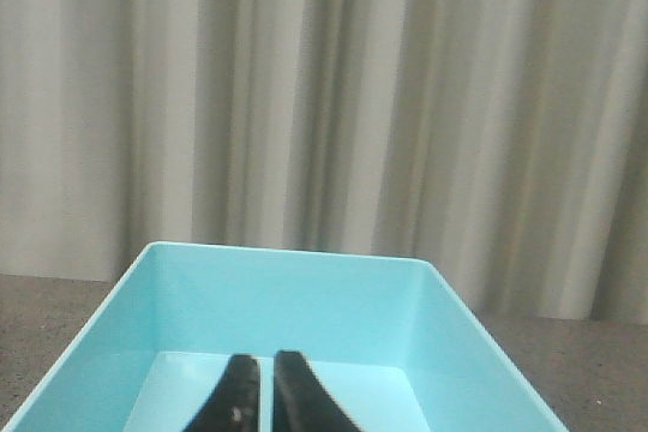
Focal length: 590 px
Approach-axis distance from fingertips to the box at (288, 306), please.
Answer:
About 14.3 inches.
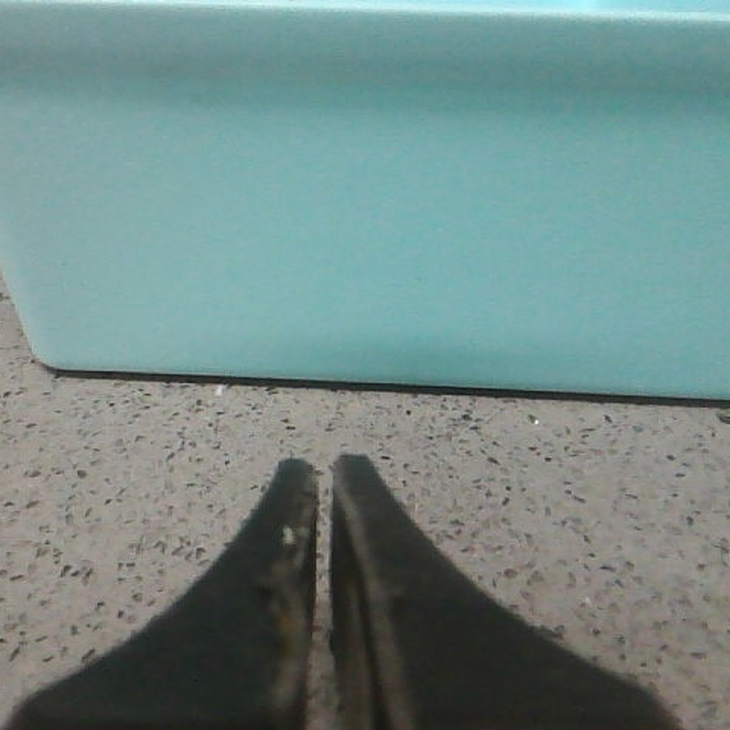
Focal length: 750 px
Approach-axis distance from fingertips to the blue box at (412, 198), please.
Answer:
About 2.9 inches.
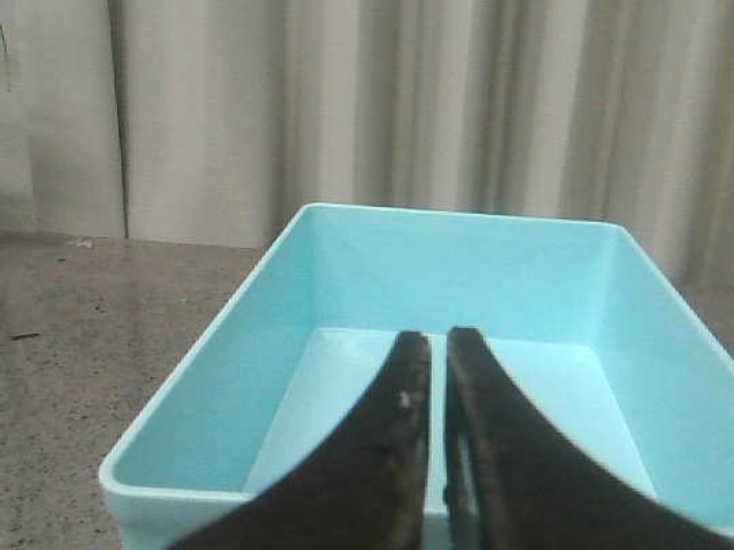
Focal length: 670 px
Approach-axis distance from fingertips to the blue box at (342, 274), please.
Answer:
About 14.4 inches.
